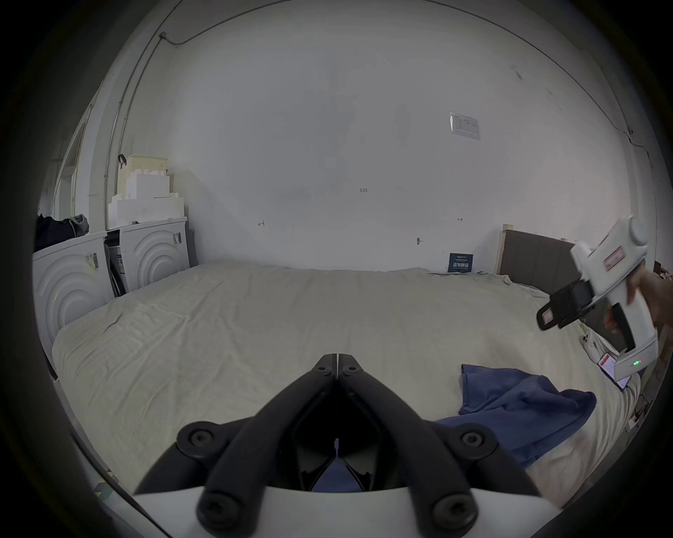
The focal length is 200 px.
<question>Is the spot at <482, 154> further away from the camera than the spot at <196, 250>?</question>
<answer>Nope.</answer>
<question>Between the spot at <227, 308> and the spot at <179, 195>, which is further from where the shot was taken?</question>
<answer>The spot at <179, 195>.</answer>
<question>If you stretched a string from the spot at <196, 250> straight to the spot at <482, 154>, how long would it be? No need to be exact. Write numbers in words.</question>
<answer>Two thousand one hundred seventy millimetres.</answer>
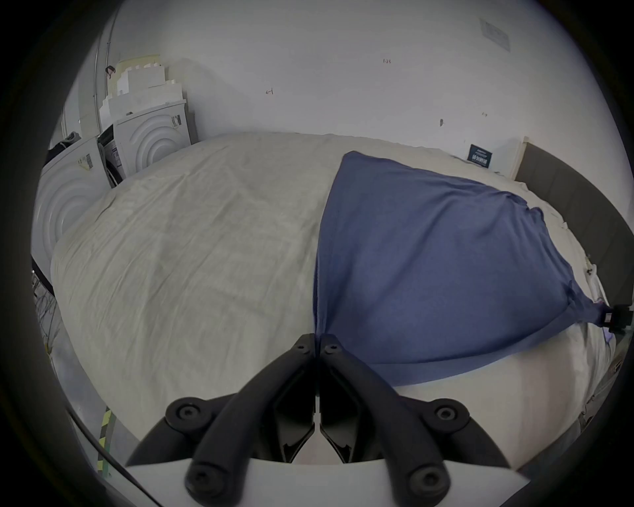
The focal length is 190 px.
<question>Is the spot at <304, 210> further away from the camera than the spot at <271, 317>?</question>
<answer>Yep.</answer>
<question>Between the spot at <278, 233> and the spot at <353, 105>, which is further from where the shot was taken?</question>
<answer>The spot at <353, 105>.</answer>
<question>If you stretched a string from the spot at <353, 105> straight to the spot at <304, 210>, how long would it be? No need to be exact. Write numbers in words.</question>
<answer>Nine hundred twenty-one millimetres.</answer>
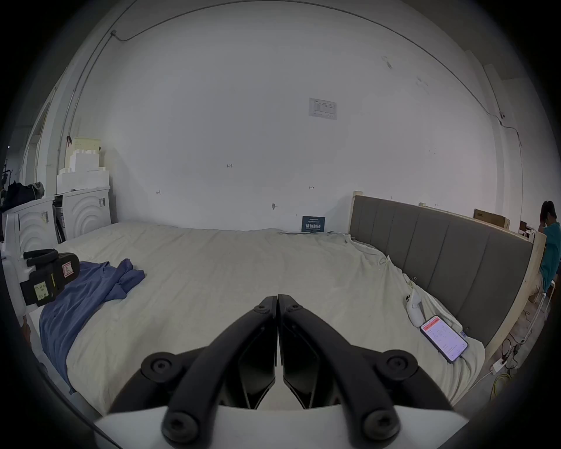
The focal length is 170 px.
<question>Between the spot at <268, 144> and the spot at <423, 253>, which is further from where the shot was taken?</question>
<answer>The spot at <268, 144>.</answer>
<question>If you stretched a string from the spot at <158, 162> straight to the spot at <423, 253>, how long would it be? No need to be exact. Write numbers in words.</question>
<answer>One thousand seven hundred sixty-nine millimetres.</answer>
